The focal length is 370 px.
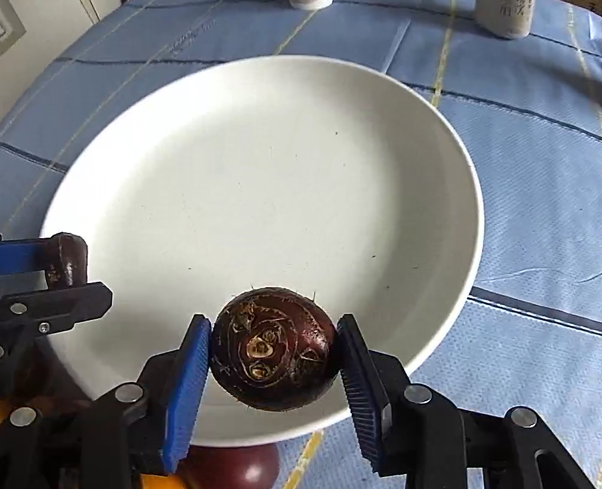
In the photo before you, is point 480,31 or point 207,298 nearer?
point 207,298

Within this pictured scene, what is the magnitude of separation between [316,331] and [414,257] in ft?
0.30

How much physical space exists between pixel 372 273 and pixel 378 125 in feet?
0.33

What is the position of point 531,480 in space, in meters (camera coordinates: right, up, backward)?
(0.044, -0.044, -0.048)

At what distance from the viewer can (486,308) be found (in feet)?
0.57

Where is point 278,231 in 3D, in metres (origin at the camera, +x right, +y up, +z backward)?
(-0.012, 0.007, -0.205)

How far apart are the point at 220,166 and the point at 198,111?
58mm

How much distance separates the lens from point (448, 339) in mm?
168

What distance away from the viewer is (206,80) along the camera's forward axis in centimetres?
25.6

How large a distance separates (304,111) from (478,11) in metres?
0.25

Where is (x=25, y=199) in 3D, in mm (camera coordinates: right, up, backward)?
(-257, 40, -272)

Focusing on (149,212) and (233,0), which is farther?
(233,0)

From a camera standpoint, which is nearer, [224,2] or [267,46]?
[267,46]

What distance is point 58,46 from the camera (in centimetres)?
102.1

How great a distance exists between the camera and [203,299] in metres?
0.19

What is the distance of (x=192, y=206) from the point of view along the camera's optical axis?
0.22 m

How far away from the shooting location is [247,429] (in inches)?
5.05

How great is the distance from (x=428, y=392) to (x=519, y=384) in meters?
0.11

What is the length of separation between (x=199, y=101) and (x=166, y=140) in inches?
1.52

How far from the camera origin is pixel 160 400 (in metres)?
0.07

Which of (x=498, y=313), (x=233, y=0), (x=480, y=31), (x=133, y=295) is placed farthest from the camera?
(x=233, y=0)

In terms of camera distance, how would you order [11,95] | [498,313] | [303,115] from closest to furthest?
[498,313]
[303,115]
[11,95]

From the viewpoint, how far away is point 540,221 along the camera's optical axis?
19.2cm
